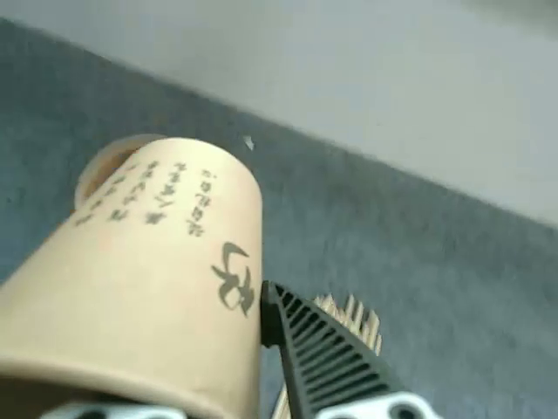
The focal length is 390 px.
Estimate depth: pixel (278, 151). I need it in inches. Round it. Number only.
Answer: 18
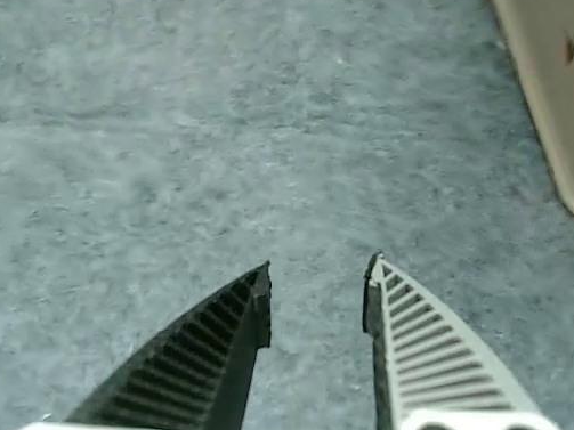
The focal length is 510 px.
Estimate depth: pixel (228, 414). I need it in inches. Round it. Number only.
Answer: 4
